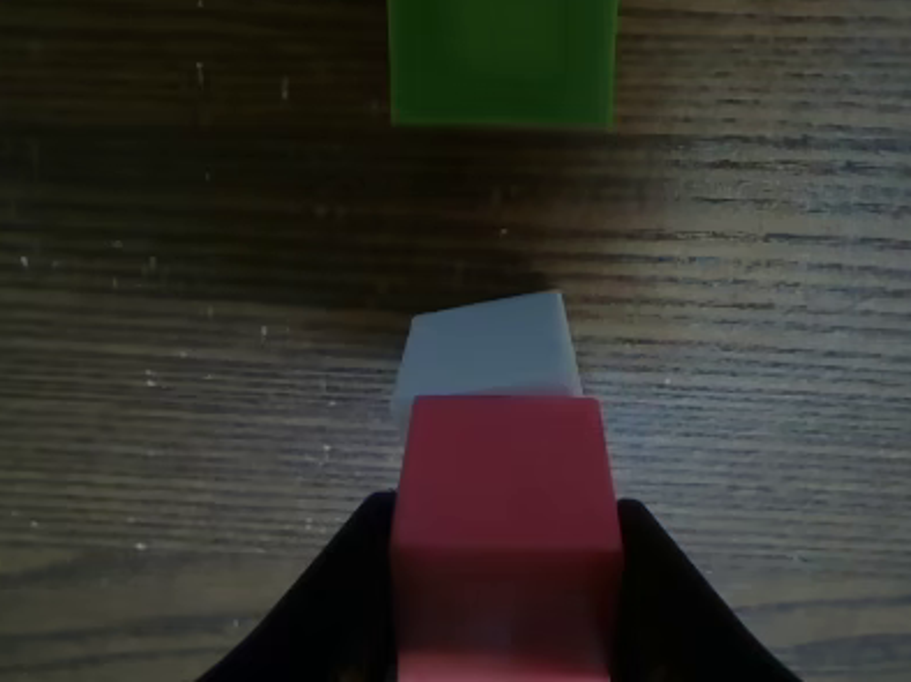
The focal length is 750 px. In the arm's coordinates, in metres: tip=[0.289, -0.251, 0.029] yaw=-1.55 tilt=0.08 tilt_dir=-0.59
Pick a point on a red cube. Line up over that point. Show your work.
Red cube: pixel (507, 551)
Going straight down, the gripper lands at: (496, 544)
Error right in the picture: about 0.001 m
Error up in the picture: about 0.012 m
Picture right, in the arm's axes = (cos(yaw), sin(yaw)) = (cos(-1.55), sin(-1.55)) = (0.021, -1.000)
Picture up, in the arm's axes = (-sin(yaw), cos(yaw)) = (1.000, 0.021)
Move = error right * picture right + error up * picture up = 0.001 * (0.021, -1.000) + 0.012 * (1.000, 0.021) = (0.012, -0.001) m
Goal = tip + move = (0.289, -0.251) + (0.012, -0.001) = (0.301, -0.252) m
Distance to move = sqrt(0.012^2 + (-0.001)^2) = 0.012 m
Lined up before moving (within 0.02 m)? 0.012 < 0.02, so yes
